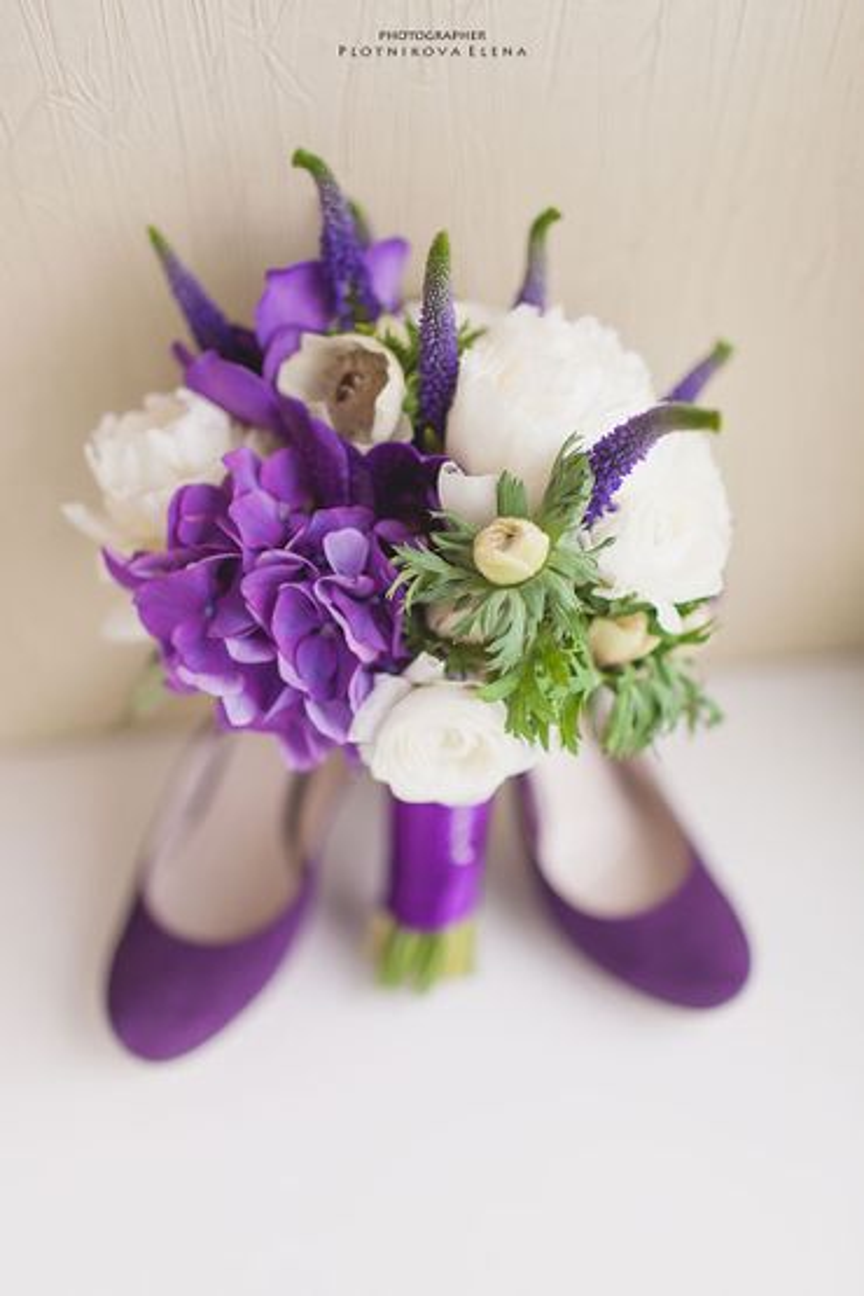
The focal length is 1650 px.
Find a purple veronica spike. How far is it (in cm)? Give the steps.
Position in the image: (437, 339)
Opposite edges: (437, 442), (442, 230)
Span in pixels = √((442 - 437)² + (442 - 230)²) = 212 px
Physical span ≈ 7.7 cm
Distance from the camera = focal length · physical span / span in pixels = 1650 · 7.7 / 212 = 59.9 cm
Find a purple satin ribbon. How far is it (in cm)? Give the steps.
Position in the image: (435, 862)
Opposite edges: (423, 930), (447, 806)
Span in pixels = √((447 - 423)² + (930 - 806)²) = 126 px
Physical span ≈ 5.8 cm
Distance from the camera = focal length · physical span / span in pixels = 1650 · 5.8 / 126 = 76.0 cm
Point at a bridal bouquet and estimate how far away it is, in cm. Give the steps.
Position in the image: (419, 538)
Opposite edges: (159, 237), (615, 755)
Span in pixels = √((615 - 159)² + (755 - 237)²) = 690 px
Physical span ≈ 25.9 cm
Distance from the camera = focal length · physical span / span in pixels = 1650 · 25.9 / 690 = 61.9 cm
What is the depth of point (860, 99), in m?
0.673
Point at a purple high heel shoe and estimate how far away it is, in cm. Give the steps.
Position in the image: (216, 893)
Opposite edges: (148, 1058), (276, 746)
Span in pixels = √((276 - 148)² + (1058 - 746)²) = 337 px
Physical span ≈ 16.9 cm
Distance from the camera = focal length · physical span / span in pixels = 1650 · 16.9 / 337 = 82.7 cm
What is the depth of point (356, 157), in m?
0.673
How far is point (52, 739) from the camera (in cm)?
90.1
